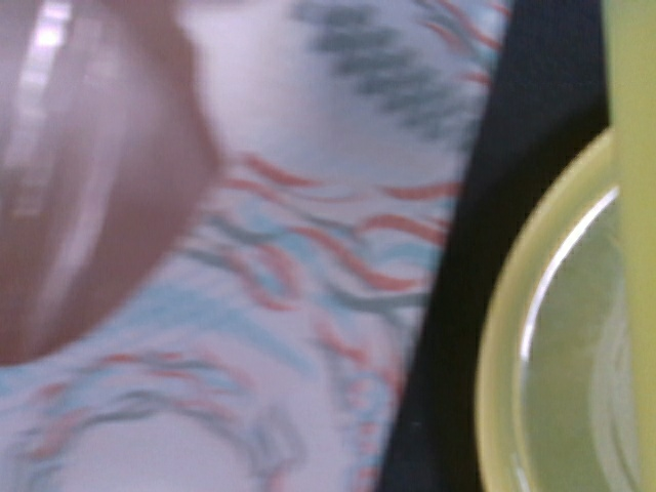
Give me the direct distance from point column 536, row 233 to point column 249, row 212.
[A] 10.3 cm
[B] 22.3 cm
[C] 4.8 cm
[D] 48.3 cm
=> A
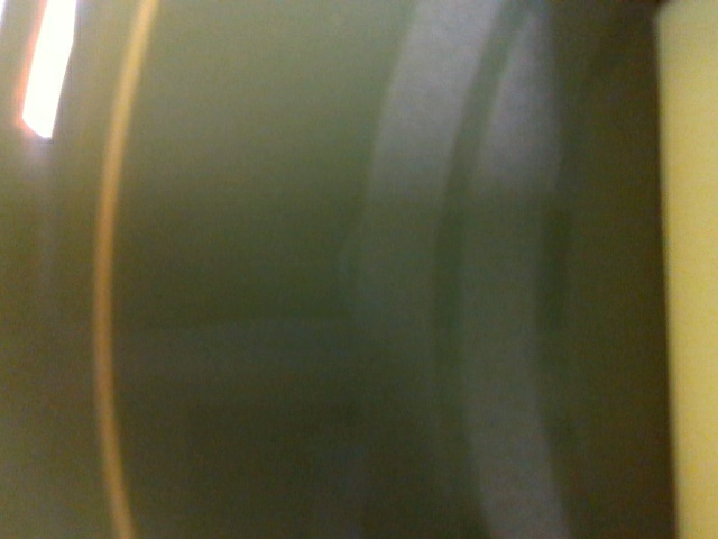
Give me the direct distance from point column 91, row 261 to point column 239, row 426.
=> 1.6 cm
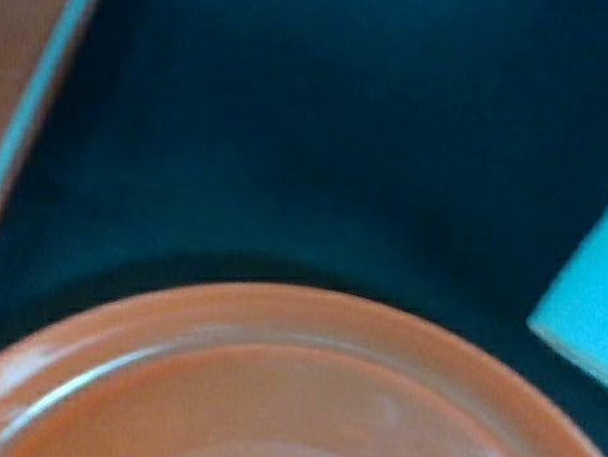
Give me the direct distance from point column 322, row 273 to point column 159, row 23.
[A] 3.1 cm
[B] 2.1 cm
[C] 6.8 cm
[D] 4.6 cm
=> C
